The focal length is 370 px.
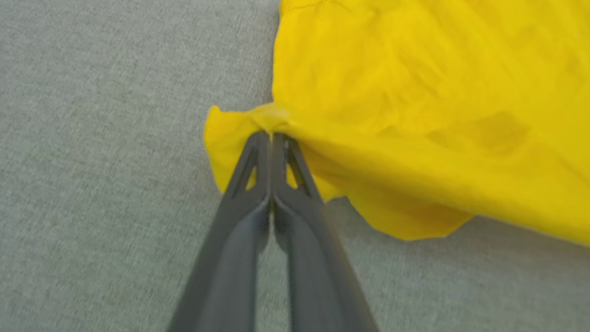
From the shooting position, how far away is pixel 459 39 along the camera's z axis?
0.229 meters

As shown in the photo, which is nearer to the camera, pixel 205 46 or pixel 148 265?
pixel 148 265

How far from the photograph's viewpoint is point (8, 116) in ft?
0.504

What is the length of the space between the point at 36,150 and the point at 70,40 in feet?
0.212

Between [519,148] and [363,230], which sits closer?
[363,230]

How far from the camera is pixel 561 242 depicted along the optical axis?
0.189m

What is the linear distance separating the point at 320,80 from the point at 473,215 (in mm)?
99

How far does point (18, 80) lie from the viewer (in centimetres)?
16.0

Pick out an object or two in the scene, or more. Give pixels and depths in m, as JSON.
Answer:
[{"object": "garment", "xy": [490, 69], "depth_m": 0.222}]

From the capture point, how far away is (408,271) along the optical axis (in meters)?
0.169

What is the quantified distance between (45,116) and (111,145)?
3.6 centimetres

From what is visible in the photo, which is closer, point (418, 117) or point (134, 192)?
point (134, 192)

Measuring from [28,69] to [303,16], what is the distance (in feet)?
0.503

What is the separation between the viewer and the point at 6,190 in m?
0.144

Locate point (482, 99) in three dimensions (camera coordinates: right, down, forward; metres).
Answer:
(0.105, -0.038, 0.211)

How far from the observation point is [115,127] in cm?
16.1

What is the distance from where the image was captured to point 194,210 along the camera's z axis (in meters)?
0.157

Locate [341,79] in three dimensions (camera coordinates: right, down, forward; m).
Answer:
(0.025, -0.048, 0.197)
